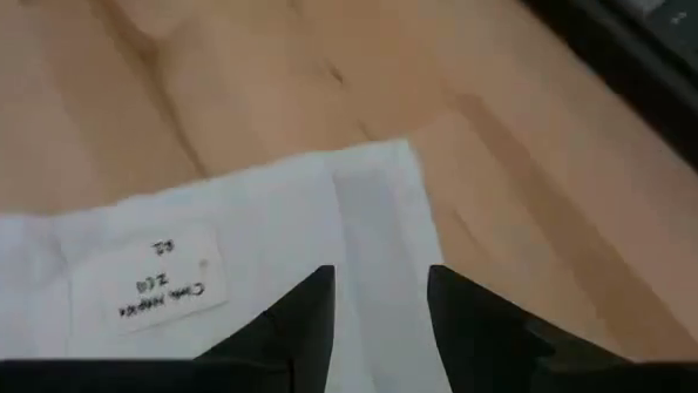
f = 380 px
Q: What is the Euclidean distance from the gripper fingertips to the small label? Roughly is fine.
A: approximately 105 millimetres
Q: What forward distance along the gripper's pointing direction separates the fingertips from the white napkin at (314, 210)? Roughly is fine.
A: approximately 60 millimetres
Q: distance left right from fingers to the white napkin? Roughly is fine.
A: 24 millimetres left
